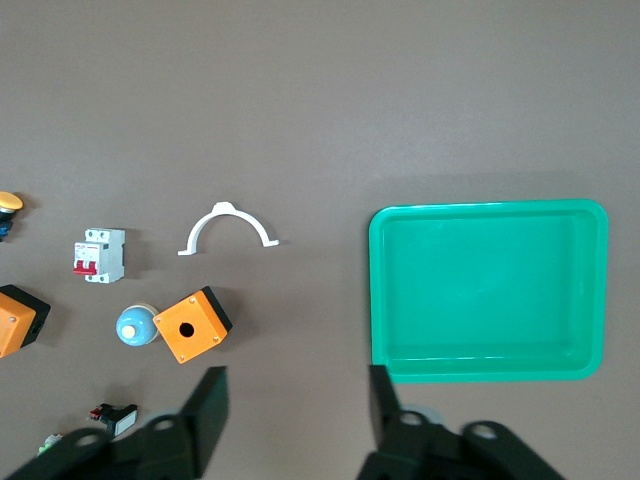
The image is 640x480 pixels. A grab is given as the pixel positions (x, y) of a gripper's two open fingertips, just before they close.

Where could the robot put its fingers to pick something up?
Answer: [[222, 195], [226, 220]]

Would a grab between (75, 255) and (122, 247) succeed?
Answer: Yes

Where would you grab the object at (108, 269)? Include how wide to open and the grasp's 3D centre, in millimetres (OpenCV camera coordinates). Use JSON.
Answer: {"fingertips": [[72, 258], [125, 256]], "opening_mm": 81, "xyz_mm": [-329, 24, 565]}

